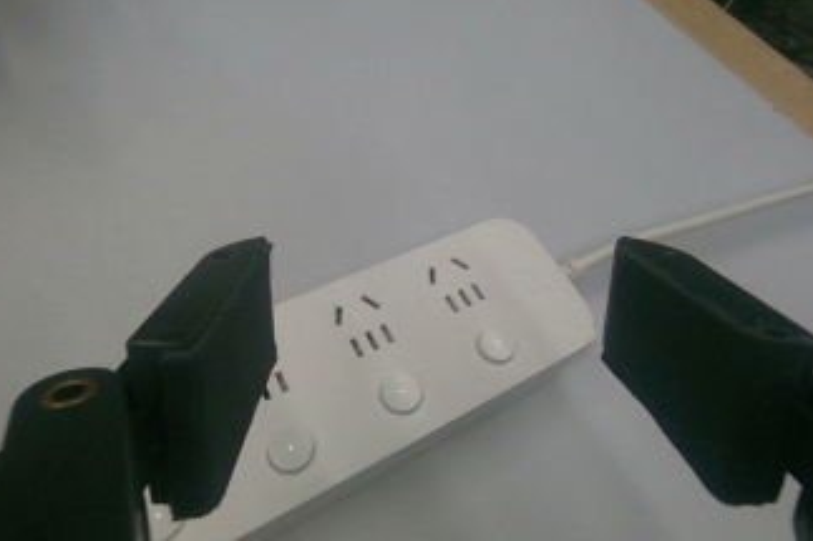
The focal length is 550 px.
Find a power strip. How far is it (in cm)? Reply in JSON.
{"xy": [419, 340], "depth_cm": 20.5}
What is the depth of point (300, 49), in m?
0.336
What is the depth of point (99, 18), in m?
0.324
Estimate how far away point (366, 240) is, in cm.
26.5
